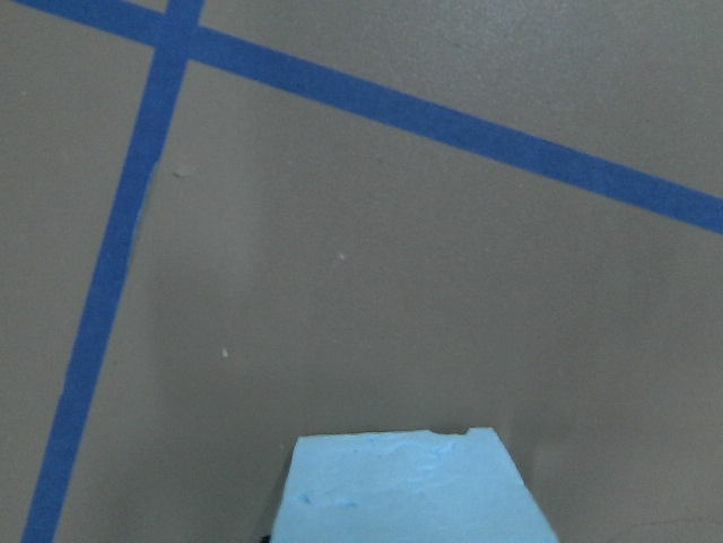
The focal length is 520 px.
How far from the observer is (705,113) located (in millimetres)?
146

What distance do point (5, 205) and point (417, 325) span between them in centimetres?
12.3

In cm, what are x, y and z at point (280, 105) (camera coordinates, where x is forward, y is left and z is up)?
(14.5, 2.3, 4.6)

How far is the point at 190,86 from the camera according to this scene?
14.4 cm

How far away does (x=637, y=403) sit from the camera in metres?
0.155

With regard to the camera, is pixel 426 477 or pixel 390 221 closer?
pixel 426 477

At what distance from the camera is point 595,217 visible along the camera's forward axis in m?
0.149

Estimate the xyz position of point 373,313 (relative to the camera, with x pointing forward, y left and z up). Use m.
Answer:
(0.151, -0.003, -0.013)

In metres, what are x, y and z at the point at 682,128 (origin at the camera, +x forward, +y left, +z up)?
(0.146, -0.091, 0.040)

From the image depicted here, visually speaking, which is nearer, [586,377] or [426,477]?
[426,477]

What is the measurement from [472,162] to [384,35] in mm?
42

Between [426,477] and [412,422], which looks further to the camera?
[412,422]

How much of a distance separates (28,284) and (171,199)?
0.160 feet

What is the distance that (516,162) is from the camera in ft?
0.483

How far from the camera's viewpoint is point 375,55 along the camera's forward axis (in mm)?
143

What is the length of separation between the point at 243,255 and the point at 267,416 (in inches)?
1.91

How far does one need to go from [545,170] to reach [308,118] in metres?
0.068

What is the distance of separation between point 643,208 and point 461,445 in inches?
3.32

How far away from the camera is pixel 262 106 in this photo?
0.145 meters

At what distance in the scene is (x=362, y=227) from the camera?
150 millimetres

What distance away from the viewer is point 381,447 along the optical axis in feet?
0.472
